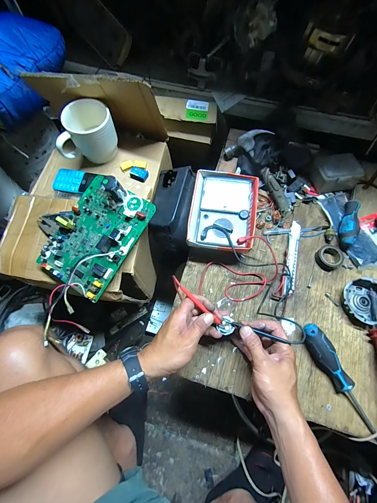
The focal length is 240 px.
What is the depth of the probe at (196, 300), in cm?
40.3
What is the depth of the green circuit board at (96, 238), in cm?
43.1
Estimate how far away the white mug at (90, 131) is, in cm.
51.1
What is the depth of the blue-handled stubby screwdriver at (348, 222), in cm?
52.2
